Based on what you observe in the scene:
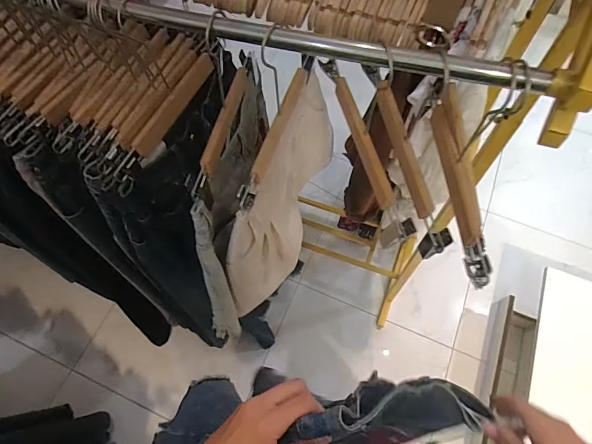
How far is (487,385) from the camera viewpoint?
1.246m

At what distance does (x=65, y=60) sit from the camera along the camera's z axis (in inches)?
24.44

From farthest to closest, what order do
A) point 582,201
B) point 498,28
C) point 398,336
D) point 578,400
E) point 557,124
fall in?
point 582,201, point 398,336, point 578,400, point 498,28, point 557,124

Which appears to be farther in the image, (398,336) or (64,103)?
(398,336)

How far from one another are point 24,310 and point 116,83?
1207 mm

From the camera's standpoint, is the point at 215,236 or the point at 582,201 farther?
the point at 582,201

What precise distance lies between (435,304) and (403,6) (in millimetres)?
1044

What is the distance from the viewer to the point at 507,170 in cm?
162.9

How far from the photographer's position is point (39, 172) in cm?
59.4

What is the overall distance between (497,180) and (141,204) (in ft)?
4.941

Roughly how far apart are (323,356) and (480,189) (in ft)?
3.054

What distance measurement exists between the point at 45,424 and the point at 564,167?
2038 millimetres

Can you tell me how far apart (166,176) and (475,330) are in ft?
4.089

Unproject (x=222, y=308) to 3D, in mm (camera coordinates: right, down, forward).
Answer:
(-134, 158, 705)

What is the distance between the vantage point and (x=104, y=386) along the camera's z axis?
1.321 meters

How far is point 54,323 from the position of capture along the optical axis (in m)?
1.367

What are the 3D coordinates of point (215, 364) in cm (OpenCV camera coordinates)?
(-28.6, 50.7, 136.9)

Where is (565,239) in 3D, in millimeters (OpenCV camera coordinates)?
(1090, 71, 1560)

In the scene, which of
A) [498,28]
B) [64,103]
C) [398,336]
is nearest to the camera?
[64,103]

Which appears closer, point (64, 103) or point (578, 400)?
point (64, 103)

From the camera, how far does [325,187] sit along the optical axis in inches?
60.14

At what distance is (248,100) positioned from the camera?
0.646m

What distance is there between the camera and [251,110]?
664 millimetres
